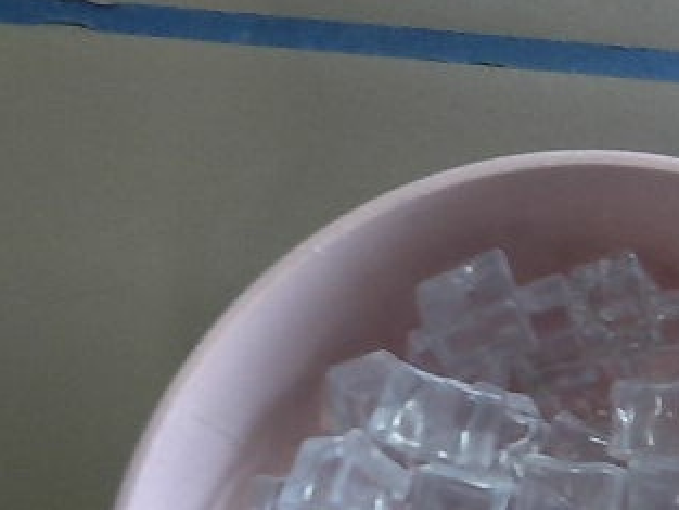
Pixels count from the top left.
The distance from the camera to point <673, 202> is 22 centimeters.
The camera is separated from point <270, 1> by 33 centimeters.
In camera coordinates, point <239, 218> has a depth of 32 centimeters.
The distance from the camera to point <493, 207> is 23 centimeters.
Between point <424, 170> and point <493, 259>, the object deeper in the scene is point <424, 170>.
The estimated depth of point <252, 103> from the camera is 32 centimeters.
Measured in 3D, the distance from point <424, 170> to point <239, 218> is 6 centimeters.
